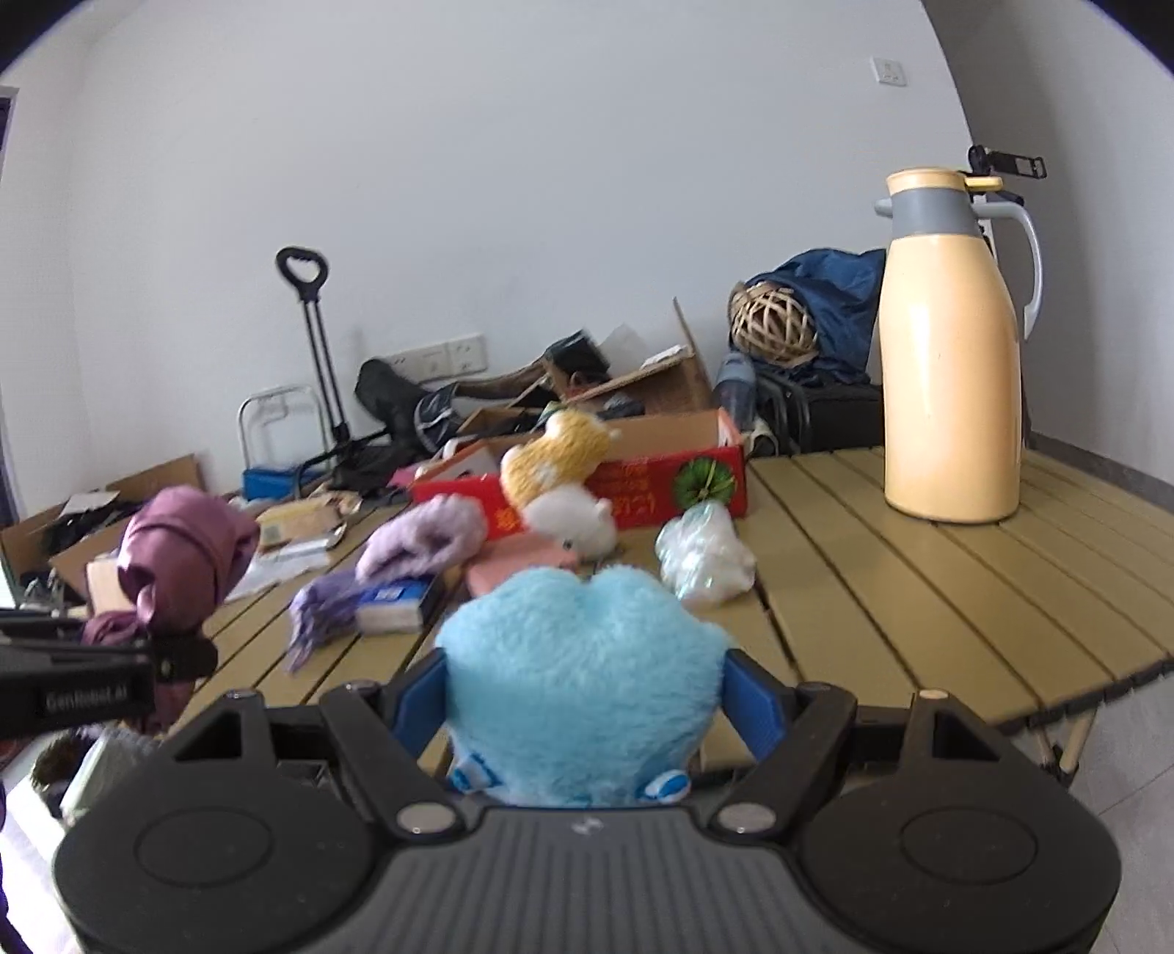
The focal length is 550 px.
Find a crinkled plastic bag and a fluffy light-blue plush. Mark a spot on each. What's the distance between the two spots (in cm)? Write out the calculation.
Crinkled plastic bag: pixel (701, 558), depth ≈ 34.3 cm
Fluffy light-blue plush: pixel (580, 676), depth ≈ 11.7 cm
Difference in the image plane ≈ 7.4 cm
Depth difference = 34.3 - 11.7 = 22.6 cm
Total distance = sqrt(difference in the image plane^2 + depth difference^2) = sqrt(7.4^2 + 22.6^2) = 23.8 cm
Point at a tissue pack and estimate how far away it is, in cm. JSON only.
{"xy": [393, 606], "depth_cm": 38.1}
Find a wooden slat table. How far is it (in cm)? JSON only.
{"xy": [918, 588], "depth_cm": 32.0}
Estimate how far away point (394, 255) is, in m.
1.18
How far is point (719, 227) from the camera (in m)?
1.11
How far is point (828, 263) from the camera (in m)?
0.97
